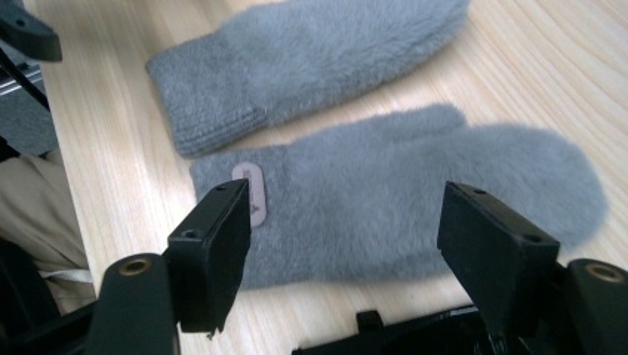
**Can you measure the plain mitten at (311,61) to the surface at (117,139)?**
149 mm.

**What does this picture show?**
Two fuzzy grey mittens lie on a light wood-grain table, with black gripper fingers in the foreground and part of a person in beige clothing at the left edge.

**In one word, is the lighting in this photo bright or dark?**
Bright

